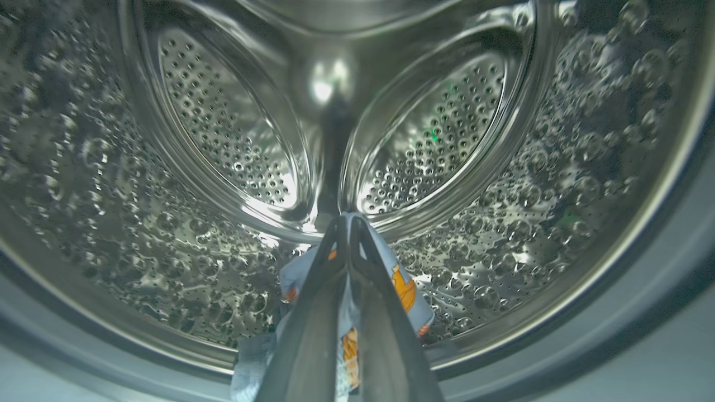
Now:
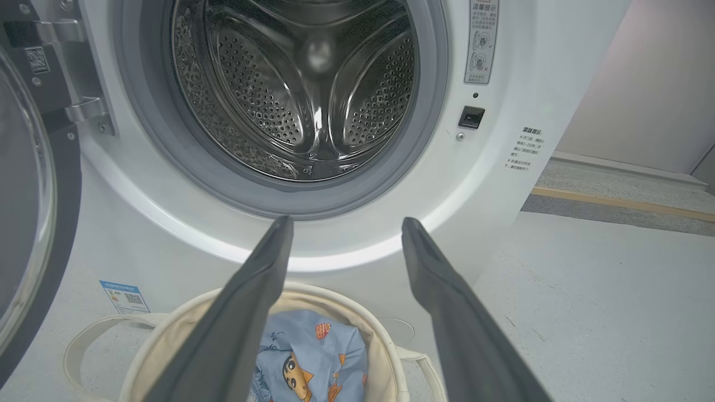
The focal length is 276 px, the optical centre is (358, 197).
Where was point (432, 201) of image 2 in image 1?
out of view
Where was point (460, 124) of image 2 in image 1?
out of view
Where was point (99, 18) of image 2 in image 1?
out of view
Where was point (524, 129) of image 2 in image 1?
out of view
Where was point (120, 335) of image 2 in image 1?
out of view
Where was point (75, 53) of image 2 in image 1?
out of view
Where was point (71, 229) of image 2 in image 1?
out of view
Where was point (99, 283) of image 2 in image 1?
out of view
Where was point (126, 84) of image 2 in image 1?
out of view
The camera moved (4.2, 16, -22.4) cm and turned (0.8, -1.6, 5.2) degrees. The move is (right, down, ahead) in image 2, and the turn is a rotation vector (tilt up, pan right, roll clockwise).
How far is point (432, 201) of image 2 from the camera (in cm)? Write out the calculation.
Same point in image 1: out of view, so can't triangulate
Depth by eye ≈ 34.4 cm
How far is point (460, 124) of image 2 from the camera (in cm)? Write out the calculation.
Same point in image 1: out of view, so can't triangulate
Depth by eye ≈ 28.7 cm
